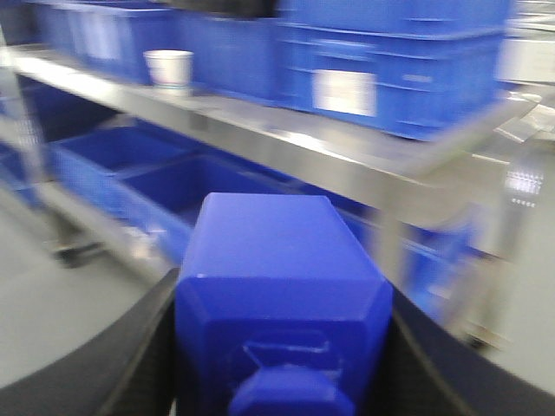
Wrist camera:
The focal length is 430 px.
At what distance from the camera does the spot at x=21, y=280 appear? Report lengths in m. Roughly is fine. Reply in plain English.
Looking through the camera, the spot at x=21, y=280 is about 1.98 metres away.
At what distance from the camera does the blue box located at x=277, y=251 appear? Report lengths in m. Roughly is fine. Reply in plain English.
Looking through the camera, the blue box located at x=277, y=251 is about 0.10 metres away.
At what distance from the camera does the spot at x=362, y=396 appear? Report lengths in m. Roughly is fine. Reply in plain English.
Looking through the camera, the spot at x=362, y=396 is about 0.09 metres away.
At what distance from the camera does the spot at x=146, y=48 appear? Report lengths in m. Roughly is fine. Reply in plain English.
Looking through the camera, the spot at x=146, y=48 is about 1.06 metres away.
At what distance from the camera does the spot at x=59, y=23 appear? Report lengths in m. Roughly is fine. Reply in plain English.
Looking through the camera, the spot at x=59, y=23 is about 1.33 metres away.
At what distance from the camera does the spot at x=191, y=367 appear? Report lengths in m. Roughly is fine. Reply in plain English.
Looking through the camera, the spot at x=191, y=367 is about 0.09 metres away.
